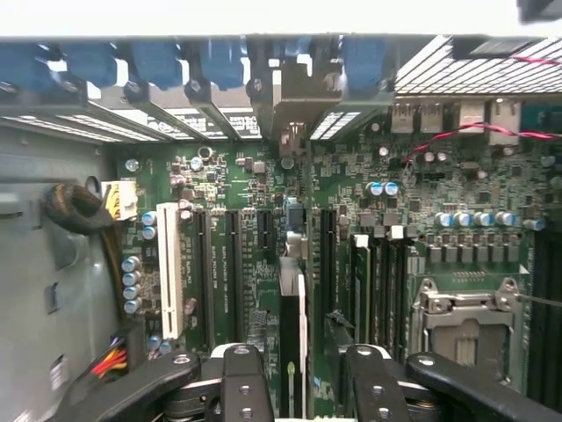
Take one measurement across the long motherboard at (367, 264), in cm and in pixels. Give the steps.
Real span ≈ 26.9 cm
Edge pixels: (127, 292), (532, 245)
Span in pixels = √((532 - 127)² + (292 - 245)²) = 408 px
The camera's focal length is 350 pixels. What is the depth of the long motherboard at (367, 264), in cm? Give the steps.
Distance = focal length × real span / span in pixels = 350 × 26.9 / 408 = 23.1 cm
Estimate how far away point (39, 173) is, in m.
0.161
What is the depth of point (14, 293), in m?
0.146
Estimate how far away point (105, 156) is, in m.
0.219
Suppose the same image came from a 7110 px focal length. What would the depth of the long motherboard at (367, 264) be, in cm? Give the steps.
Distance = focal length × real span / span in pixels = 7110 × 26.9 / 408 = 468.8 cm
